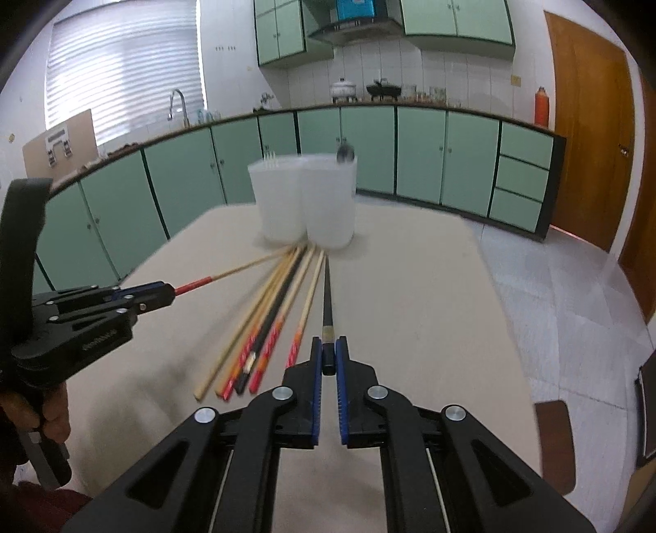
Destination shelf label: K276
How far away from the viewer does point (141, 132) sit?

I'd estimate 1.26m.

Could you tell me how far apart the bins at (303, 201) and point (217, 368) really are?

About 0.24m, straight-line.

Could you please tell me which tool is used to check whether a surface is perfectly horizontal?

A spirit level.

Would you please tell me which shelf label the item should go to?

The item should go to the shelf labelled K276.

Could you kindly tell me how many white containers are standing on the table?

There are two white containers on the table.

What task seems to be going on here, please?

It looks like chopsticks are being picked up from the table with grippers, perhaps to sort them into the containers.

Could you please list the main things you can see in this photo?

I can see a table with chopsticks and two white containers, black grippers, green kitchen cabinets, a window with blinds, a stove area and wooden doors.

